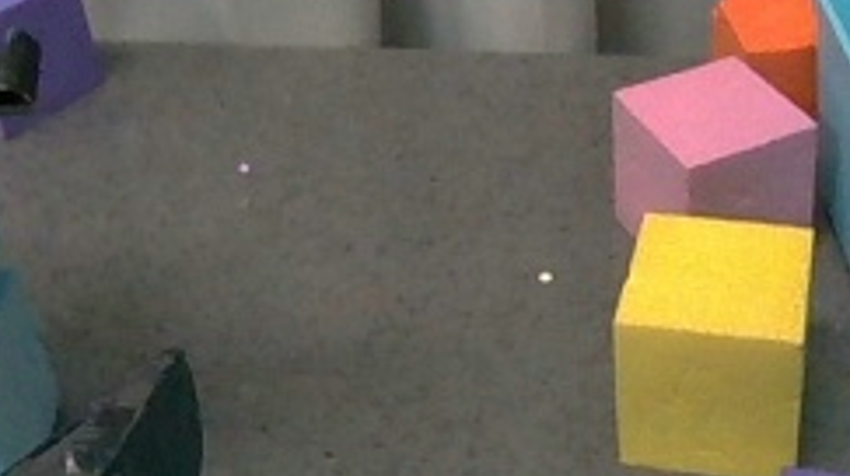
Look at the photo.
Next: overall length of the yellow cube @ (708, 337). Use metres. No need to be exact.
0.08 m

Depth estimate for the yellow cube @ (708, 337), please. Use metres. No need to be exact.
0.42 m

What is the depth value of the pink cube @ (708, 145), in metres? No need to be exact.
0.51 m

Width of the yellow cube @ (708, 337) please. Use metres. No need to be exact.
0.06 m

